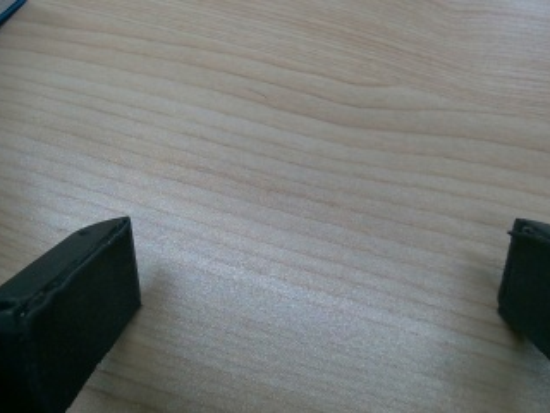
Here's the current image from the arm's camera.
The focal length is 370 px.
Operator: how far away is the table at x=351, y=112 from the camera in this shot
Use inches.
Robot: 4.8 in.
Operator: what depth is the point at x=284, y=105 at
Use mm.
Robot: 124 mm.
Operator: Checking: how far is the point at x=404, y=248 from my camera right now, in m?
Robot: 0.101 m.
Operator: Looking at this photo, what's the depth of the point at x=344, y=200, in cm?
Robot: 10.8 cm.
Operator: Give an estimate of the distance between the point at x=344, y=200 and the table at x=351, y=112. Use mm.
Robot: 33 mm.
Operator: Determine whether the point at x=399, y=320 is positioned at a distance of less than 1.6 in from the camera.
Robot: No.
